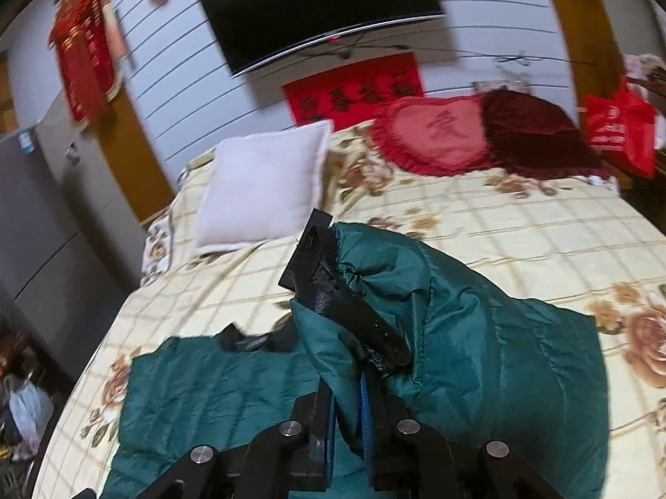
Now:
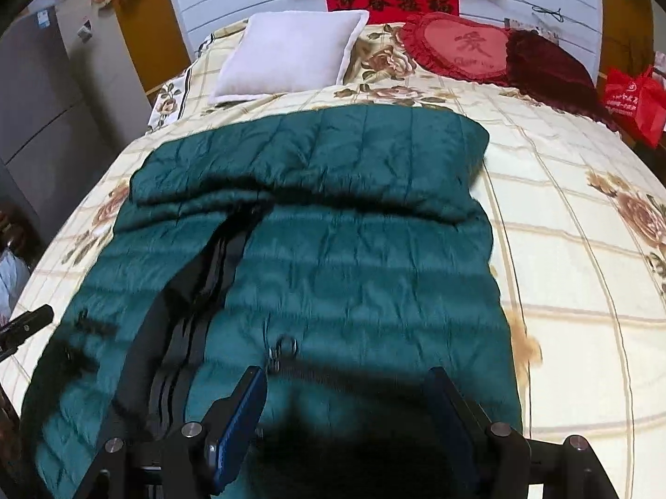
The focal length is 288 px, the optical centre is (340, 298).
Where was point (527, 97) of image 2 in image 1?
[513, 176]
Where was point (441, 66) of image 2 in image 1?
[419, 163]
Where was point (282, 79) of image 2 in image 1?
[258, 225]
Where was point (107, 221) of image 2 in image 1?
[114, 407]
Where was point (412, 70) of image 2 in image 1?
[390, 175]
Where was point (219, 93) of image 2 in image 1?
[201, 243]
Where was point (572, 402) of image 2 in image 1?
out of view
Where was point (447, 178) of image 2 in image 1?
hidden
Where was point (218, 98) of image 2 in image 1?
[201, 249]
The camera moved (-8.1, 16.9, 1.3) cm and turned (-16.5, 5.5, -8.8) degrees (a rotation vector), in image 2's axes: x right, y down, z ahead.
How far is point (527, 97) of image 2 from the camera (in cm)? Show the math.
Same point in image 1: (513, 176)
Lens distortion: too large to triangulate
Estimated depth ≈ 57.6 cm
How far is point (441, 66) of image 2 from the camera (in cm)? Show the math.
Same point in image 1: (419, 163)
Lens distortion: too large to triangulate
Estimated depth ≈ 69.2 cm
